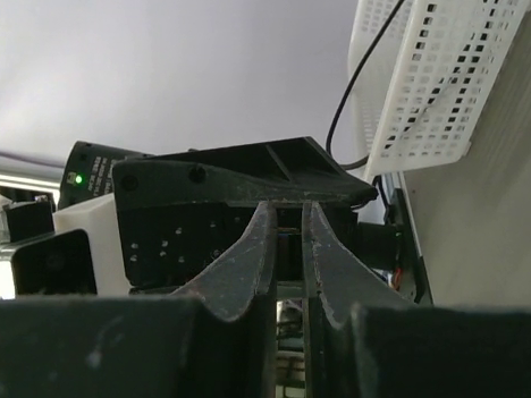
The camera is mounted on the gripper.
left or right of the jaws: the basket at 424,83 To grasp the basket at 424,83, the jaws have to slide right.
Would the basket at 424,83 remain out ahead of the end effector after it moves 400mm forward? No
